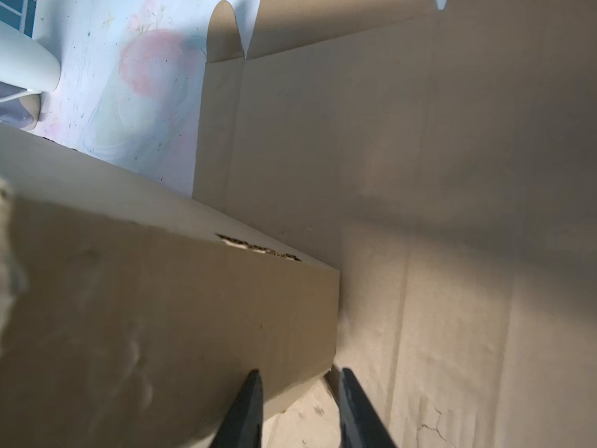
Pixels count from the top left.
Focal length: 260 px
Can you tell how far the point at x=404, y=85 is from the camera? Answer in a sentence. Along the camera's viewing axis, the point at x=404, y=85 is 17.5 cm out.
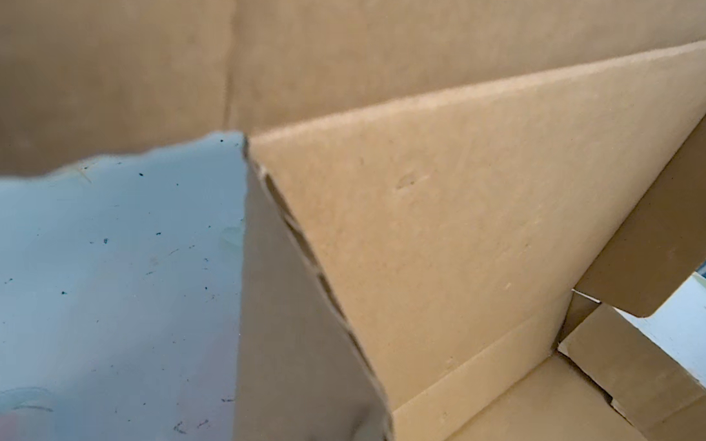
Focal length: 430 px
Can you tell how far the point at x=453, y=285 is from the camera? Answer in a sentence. Along the camera's viewing axis, the point at x=453, y=285 is 15.4 cm out.
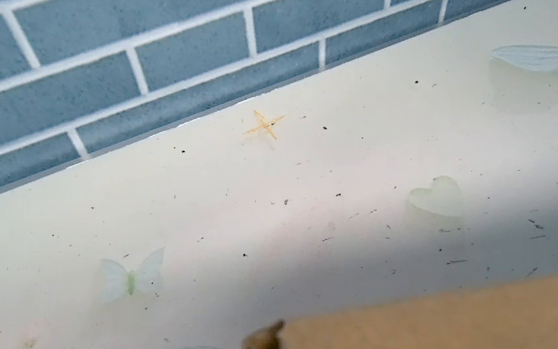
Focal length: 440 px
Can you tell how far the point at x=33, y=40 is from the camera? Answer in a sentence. Along the camera's viewing axis, the point at x=33, y=40 is 32.1 cm out.
